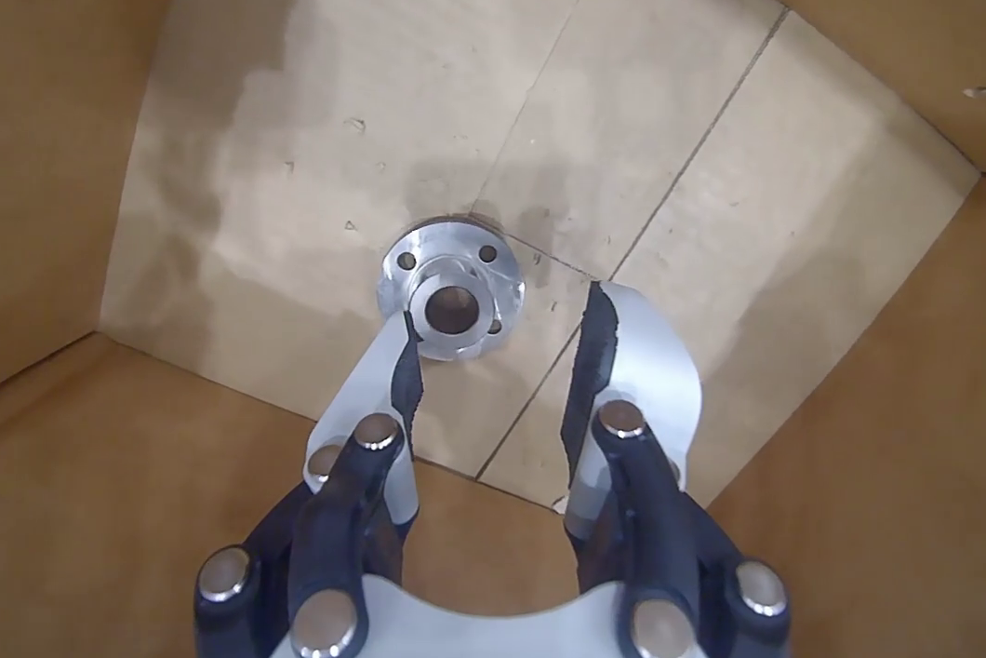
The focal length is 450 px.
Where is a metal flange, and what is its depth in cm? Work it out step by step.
Location: (453, 302)
Endpoints: (403, 237), (504, 338)
Apparent size = √((504 - 403)² + (338 - 237)²) = 143 px
Physical size ≈ 5.3 cm
Distance from the camera = focal length × physical size / apparent size = 450 × 5.3 / 143 = 16.7 cm
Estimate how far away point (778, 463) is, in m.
0.20
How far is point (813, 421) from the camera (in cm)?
19.2
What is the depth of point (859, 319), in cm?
18.7
